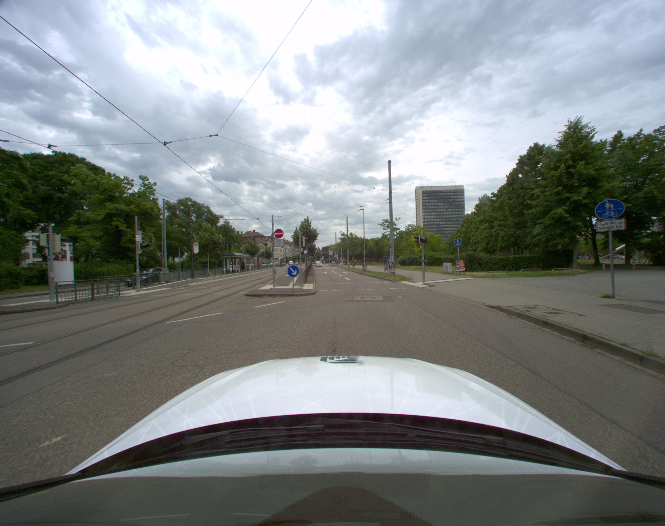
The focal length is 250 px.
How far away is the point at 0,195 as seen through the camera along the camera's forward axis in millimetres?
13387

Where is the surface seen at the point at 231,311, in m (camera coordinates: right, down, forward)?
(-3.38, 1.58, 7.98)

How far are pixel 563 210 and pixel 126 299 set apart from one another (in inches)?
1127

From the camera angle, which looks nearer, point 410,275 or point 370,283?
point 370,283

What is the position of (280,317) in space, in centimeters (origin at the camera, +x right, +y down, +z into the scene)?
(-162, 156, 707)

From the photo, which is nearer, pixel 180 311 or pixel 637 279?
pixel 180 311

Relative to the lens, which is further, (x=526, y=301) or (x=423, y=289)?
(x=423, y=289)

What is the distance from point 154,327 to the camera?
6.22 meters

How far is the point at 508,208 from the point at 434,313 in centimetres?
2516

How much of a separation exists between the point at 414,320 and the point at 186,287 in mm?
16863

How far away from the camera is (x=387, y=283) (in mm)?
16946

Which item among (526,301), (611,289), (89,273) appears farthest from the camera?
(89,273)

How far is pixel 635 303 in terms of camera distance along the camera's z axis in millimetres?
6735

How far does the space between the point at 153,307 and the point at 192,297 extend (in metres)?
2.79

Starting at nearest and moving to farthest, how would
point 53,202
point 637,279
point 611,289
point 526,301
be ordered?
1. point 526,301
2. point 611,289
3. point 637,279
4. point 53,202

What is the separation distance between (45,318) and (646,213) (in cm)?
3581

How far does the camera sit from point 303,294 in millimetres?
11799

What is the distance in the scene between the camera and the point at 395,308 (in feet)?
27.3

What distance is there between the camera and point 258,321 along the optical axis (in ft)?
21.7

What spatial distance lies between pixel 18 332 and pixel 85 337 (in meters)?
2.23

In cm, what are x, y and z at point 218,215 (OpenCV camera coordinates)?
(-2282, -883, 4791)

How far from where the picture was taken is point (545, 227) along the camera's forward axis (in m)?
21.3

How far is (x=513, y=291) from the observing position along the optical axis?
33.7 feet
